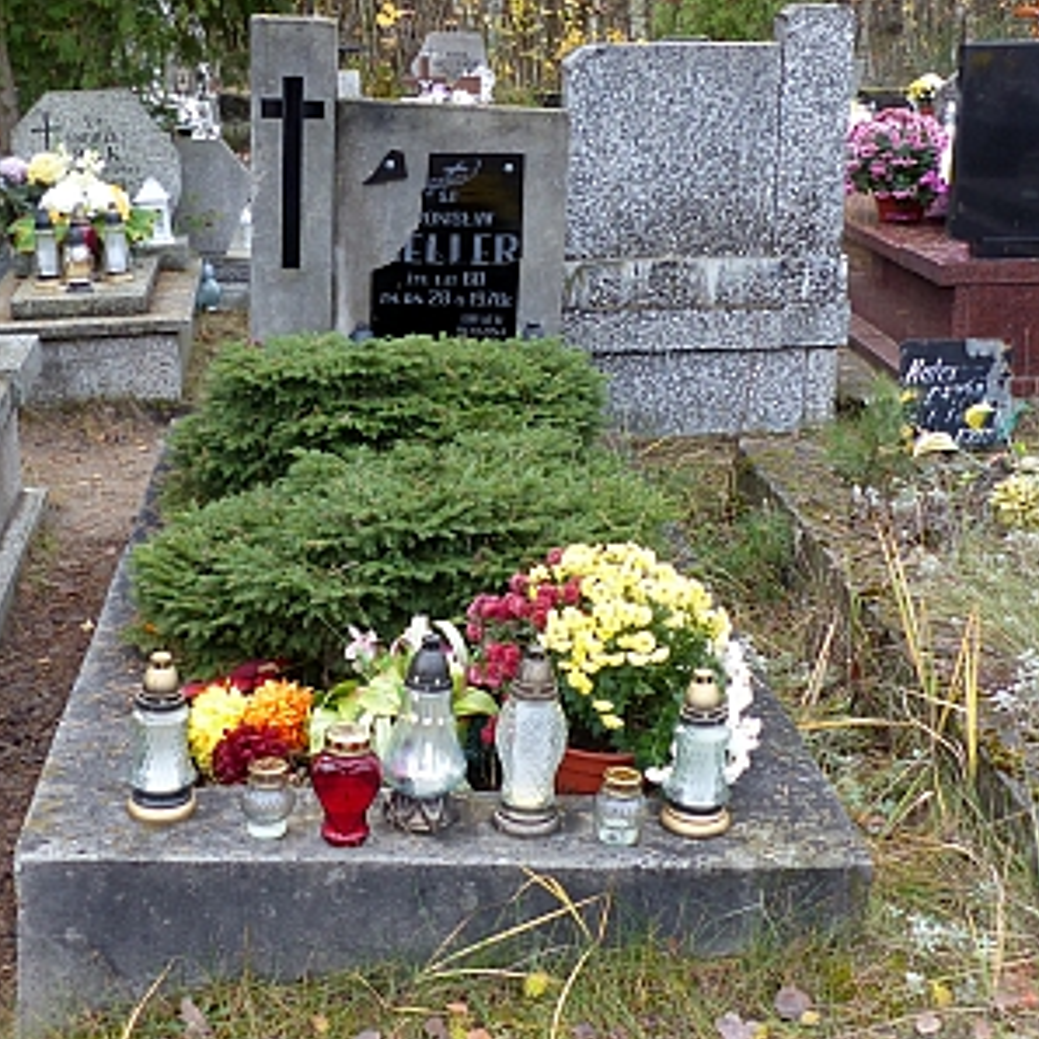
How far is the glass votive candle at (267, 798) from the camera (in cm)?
226.0
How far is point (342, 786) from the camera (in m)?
2.250
